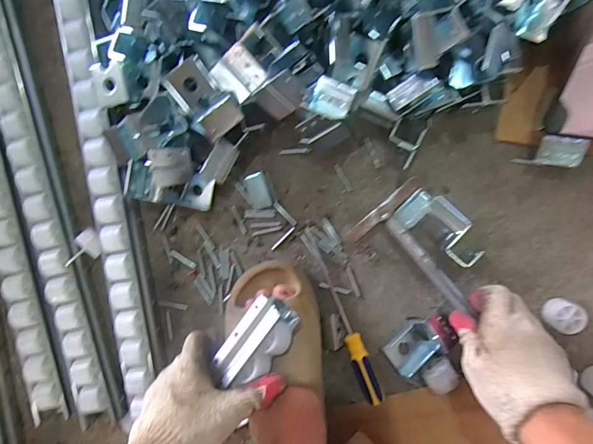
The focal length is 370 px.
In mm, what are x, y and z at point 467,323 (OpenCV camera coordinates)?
(180, 107, 387)

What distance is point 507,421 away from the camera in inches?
12.70

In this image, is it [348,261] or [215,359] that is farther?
[348,261]

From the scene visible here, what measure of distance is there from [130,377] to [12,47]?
1.440ft

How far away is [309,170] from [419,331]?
238 millimetres

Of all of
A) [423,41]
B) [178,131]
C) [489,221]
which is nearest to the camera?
[423,41]

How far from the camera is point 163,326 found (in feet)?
1.60

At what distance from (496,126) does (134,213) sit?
1.491ft

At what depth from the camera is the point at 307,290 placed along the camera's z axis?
44.4 cm

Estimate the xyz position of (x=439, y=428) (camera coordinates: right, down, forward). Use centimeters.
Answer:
(17.3, 24.9, 44.6)

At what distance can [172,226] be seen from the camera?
48.4 centimetres

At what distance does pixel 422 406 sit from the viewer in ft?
1.47

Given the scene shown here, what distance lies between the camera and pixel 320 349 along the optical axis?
0.44 meters

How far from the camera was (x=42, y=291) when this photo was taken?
0.46m

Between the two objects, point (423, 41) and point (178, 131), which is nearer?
point (423, 41)

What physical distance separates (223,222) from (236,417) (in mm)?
231

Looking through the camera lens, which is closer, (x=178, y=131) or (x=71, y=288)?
(x=178, y=131)

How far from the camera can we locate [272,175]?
1.558 ft

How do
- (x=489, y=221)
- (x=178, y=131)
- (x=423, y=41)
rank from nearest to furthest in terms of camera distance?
(x=423, y=41) < (x=178, y=131) < (x=489, y=221)

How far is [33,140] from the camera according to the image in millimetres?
458

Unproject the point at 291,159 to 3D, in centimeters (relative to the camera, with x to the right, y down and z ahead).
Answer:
(-0.6, -7.8, 46.5)

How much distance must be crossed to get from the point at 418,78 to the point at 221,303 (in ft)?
1.15

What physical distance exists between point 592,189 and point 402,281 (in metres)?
0.24
